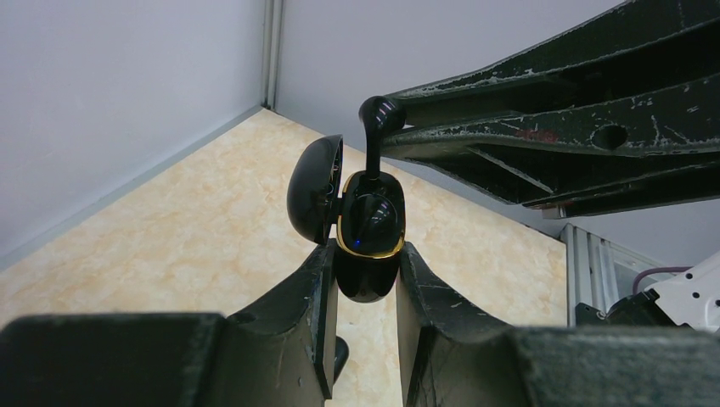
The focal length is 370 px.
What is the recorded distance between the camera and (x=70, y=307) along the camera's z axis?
426 millimetres

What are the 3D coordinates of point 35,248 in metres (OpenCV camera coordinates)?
(-0.429, 0.059, 0.470)

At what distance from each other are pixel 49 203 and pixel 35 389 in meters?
0.617

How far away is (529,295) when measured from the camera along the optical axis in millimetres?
604

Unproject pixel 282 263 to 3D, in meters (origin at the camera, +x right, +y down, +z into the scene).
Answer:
(-0.123, 0.088, 0.539)

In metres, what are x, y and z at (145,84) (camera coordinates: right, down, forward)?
(-0.339, -0.183, 0.558)

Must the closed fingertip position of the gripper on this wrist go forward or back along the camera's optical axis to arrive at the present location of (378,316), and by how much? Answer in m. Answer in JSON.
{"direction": "forward", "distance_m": 0.363}

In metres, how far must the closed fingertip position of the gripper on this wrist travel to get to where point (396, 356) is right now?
0.374

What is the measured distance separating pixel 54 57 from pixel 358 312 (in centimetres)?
48.8

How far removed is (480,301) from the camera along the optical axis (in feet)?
1.877

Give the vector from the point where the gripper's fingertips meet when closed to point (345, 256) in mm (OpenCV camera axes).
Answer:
(-7, -3, -33)

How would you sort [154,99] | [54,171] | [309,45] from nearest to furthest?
[54,171] → [154,99] → [309,45]

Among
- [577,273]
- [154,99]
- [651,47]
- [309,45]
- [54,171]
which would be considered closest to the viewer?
[651,47]

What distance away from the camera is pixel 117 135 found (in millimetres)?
550

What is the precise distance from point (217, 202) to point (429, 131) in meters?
0.532

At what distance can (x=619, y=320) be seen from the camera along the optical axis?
1.505 ft

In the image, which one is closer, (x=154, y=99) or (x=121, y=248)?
(x=121, y=248)

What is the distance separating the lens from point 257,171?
67.3 centimetres

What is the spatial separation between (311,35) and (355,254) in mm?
751

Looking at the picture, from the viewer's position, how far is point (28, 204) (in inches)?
18.52

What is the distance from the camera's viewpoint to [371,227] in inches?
4.54

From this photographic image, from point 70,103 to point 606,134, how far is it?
0.585 meters

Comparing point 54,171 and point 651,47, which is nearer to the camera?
point 651,47

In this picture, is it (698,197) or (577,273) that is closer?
(698,197)

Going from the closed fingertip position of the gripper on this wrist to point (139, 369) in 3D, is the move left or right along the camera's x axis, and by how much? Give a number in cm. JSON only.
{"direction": "left", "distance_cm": 2.0}

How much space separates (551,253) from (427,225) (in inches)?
9.72

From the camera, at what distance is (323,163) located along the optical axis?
0.401ft
